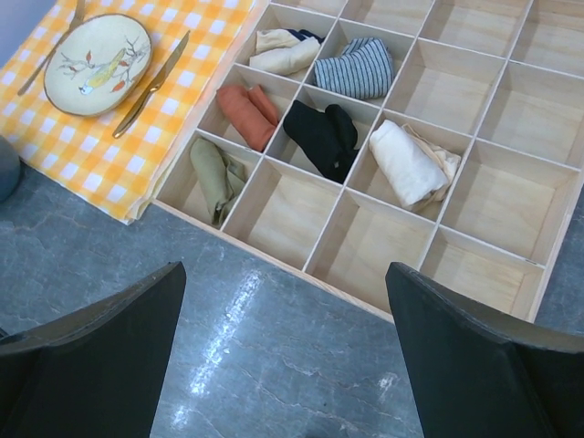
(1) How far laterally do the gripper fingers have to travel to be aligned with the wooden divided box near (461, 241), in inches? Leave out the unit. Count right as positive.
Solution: 7.4
